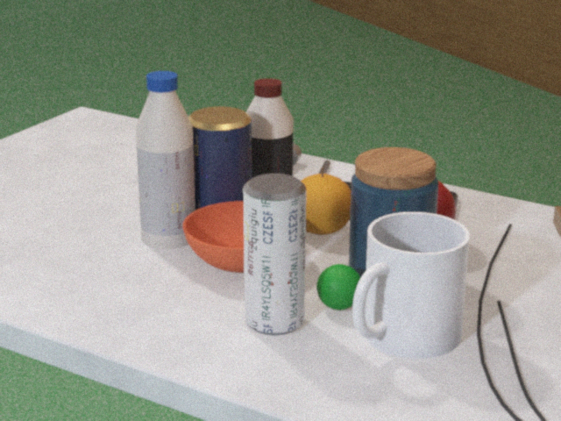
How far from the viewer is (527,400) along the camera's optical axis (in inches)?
34.01

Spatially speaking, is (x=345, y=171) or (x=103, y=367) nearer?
(x=103, y=367)

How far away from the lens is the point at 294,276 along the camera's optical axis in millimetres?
937

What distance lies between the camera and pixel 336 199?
1.12m

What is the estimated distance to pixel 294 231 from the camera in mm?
920

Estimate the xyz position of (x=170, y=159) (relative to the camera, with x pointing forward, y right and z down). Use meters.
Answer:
(1.078, -0.108, -0.050)

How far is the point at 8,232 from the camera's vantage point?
1.15m

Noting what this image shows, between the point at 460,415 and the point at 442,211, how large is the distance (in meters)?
0.28

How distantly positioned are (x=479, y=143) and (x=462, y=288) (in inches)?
112.14

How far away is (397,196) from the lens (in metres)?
0.99

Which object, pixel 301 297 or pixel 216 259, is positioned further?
pixel 216 259

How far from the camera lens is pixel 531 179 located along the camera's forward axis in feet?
11.19

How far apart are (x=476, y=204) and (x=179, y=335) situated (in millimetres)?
422

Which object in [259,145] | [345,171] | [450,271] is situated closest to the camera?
[450,271]

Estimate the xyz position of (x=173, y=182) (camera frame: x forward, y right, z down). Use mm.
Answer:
(1089, -106, -27)

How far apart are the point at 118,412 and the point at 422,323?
4.719ft

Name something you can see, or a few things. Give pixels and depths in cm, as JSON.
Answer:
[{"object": "can", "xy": [221, 154], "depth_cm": 110.7}]

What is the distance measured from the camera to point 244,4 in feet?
18.23
